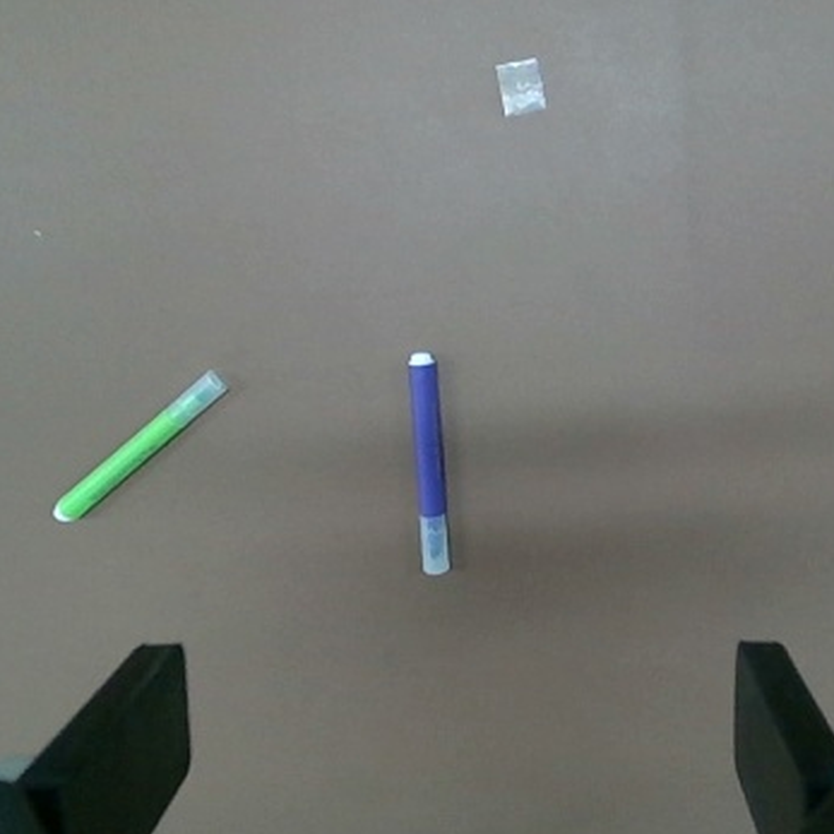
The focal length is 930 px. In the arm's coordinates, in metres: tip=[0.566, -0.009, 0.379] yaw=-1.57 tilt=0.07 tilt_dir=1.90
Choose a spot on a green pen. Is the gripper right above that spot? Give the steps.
Green pen: at (159, 433)
Where the gripper would land: (548, 347)
Error right in the image ≈ -0.235 m
Error up in the image ≈ -0.050 m
Image right, in the arm's axes = (cos(yaw), sin(yaw)) = (cos(-1.57), sin(-1.57)) = (0.001, -1.000)
Image up, in the arm's axes = (-sin(yaw), cos(yaw)) = (1.000, 0.001)
Move = error right * image right + error up * image up = -0.235 * (0.001, -1.000) + (-0.050) * (1.000, 0.001) = (-0.050, 0.235) m
Goal = tip + move = (0.566, -0.009) + (-0.050, 0.235) = (0.516, 0.226) m
Distance to move = sqrt((-0.050)^2 + 0.235^2) = 0.240 m
Lined up (within 0.02 m)? 0.240 >= 0.02, so no
